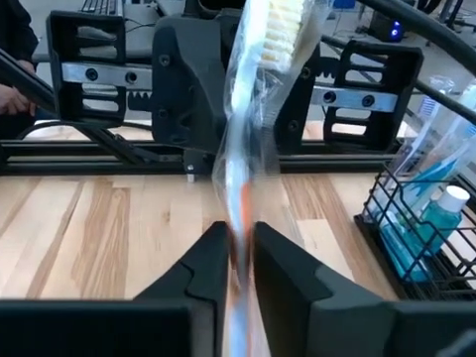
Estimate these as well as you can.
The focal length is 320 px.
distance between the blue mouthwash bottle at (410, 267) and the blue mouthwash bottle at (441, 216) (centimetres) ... 7.2
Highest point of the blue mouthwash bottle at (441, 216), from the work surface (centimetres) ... 10.4
